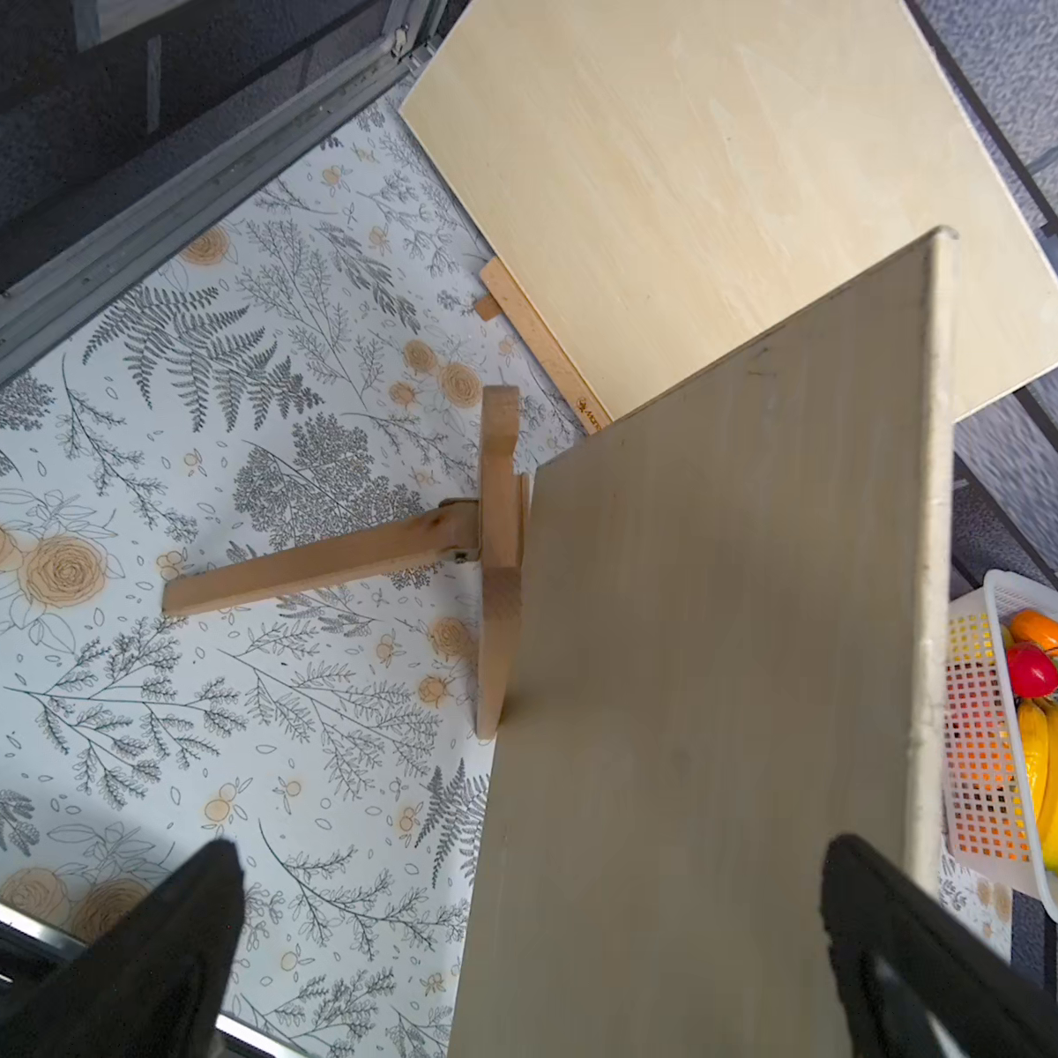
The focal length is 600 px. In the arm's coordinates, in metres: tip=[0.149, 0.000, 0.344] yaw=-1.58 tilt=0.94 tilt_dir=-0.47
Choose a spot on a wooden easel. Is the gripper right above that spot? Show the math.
Wooden easel: at (467, 531)
Where the gripper would land: (250, 780)
Gap right in the image ≈ 0.048 m
Gap up in the image ≈ 0.098 m
Image right, in the arm's axes = (cos(yaw), sin(yaw)) = (cos(-1.58), sin(-1.58)) = (-0.009, -1.000)
Image up, in the arm's axes = (-sin(yaw), cos(yaw)) = (1.000, -0.009)
Move = gap right × image right + gap up × image up = 0.048 × (-0.009, -1.000) + 0.098 × (1.000, -0.009) = (0.098, -0.049) m
Goal = tip + move = (0.149, 0.000) + (0.098, -0.049) = (0.247, -0.049) m
Distance to move = √(0.098² + (-0.049)²) = 0.110 m
Lined up (within 0.02 m)? 0.110 ≥ 0.02, so no
